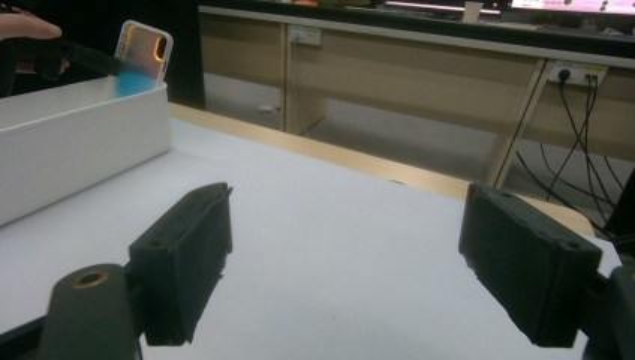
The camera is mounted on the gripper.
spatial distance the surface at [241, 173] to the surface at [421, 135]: 2.1 m
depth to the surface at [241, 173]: 0.4 m
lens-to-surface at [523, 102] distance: 1.4 m
